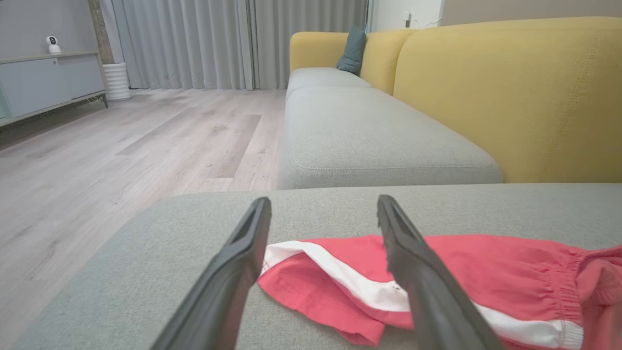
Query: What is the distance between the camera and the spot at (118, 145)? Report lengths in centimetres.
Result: It's about 170.5 cm away.
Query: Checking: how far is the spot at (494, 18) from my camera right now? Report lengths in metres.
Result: The camera is 1.142 m from the spot at (494, 18).
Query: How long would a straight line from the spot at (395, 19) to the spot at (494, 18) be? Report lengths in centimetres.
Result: Somewhere around 141.7 cm.
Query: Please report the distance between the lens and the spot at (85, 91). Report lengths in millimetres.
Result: It's 2320 mm away.
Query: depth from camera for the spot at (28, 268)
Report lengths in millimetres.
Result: Depth: 784 mm.
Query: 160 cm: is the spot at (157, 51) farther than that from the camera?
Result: yes
